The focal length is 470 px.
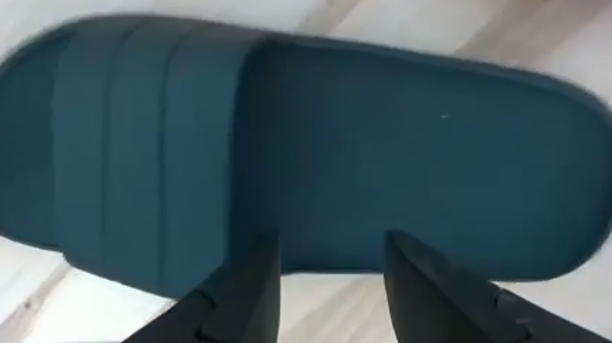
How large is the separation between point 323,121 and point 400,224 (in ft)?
0.152

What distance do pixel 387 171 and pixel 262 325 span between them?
9.9 centimetres

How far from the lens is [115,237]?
146 mm

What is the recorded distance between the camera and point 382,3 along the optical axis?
0.176 metres

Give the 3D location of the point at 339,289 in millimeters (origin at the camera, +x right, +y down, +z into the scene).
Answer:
(15, 53, 208)

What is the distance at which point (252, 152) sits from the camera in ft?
0.551

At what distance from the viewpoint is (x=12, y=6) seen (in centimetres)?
18.4

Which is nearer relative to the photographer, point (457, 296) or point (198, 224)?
point (457, 296)

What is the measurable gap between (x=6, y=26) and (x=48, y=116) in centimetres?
5.2

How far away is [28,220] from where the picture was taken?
18.2 centimetres

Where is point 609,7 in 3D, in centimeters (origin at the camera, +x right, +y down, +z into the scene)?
(11.1, -6.0, 17.1)

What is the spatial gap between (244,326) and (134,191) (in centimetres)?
8.9

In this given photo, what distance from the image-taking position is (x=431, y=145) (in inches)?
6.37

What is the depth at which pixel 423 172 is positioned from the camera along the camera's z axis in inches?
6.45

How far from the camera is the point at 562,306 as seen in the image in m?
0.202

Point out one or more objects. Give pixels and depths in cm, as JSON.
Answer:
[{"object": "matte black slide", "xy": [292, 142], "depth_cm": 16.7}]

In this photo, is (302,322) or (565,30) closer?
(565,30)

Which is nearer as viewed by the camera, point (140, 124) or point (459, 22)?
point (140, 124)
